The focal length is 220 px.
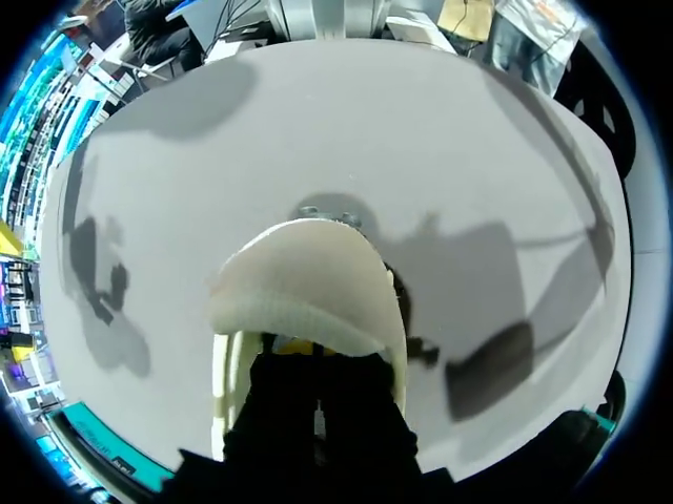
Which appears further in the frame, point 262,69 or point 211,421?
point 262,69

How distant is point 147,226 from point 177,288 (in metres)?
0.08

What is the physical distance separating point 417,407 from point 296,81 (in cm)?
32.5

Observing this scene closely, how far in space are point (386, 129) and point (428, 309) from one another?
0.15 metres

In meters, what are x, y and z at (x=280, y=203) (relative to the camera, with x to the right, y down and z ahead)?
(-0.037, -0.037, 0.163)

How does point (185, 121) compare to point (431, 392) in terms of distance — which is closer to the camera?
point (431, 392)

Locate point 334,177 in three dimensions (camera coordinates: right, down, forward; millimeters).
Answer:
(4, -56, 163)

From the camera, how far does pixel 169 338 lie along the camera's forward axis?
15.8cm

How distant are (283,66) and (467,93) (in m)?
0.21

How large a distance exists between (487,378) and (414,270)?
135mm

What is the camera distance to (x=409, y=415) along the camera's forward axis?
0.14 meters

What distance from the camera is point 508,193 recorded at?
155 millimetres

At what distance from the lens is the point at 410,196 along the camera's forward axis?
159 millimetres

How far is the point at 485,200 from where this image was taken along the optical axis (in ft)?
0.51

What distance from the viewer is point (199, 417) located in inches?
5.91

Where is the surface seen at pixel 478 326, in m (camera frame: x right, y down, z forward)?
(0.126, 0.063, 0.148)

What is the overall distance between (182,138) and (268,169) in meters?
0.12

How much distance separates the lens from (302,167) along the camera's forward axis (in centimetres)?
16.5

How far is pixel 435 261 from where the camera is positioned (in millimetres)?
154

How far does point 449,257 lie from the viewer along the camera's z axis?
0.506 feet
